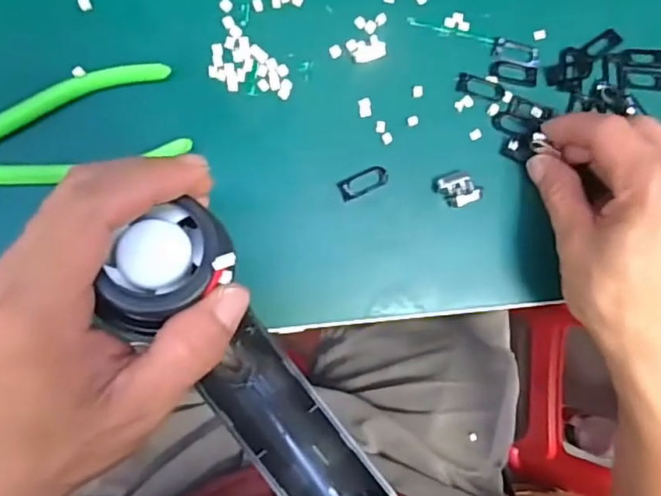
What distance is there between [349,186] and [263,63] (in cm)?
8.3

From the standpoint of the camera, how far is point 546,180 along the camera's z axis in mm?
316

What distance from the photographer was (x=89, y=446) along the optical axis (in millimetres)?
218

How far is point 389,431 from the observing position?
45.8cm

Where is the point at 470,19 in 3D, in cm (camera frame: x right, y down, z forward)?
(8.2, -13.4, 33.8)

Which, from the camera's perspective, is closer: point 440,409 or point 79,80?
point 79,80

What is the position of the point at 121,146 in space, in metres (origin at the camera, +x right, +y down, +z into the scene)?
(-0.109, -0.054, 0.314)

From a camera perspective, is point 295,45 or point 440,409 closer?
point 295,45

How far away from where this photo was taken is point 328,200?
1.079 feet

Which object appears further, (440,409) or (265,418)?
(440,409)

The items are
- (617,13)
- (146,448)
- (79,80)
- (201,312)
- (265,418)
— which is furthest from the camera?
(146,448)

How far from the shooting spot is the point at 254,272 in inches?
12.87

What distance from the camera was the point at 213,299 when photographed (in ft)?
0.726

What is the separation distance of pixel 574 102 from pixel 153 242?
0.257 metres

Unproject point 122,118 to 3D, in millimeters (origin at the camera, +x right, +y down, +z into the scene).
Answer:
(-109, -68, 313)

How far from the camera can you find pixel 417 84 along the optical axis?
1.089ft

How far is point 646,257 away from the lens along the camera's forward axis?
0.263 meters

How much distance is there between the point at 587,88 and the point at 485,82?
2.52 inches

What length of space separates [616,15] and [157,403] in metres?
0.335

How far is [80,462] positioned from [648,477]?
0.272 m

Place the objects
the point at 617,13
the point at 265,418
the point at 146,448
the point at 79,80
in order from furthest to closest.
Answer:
1. the point at 146,448
2. the point at 617,13
3. the point at 79,80
4. the point at 265,418

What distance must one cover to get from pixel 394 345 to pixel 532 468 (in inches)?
25.12

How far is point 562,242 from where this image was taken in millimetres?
299
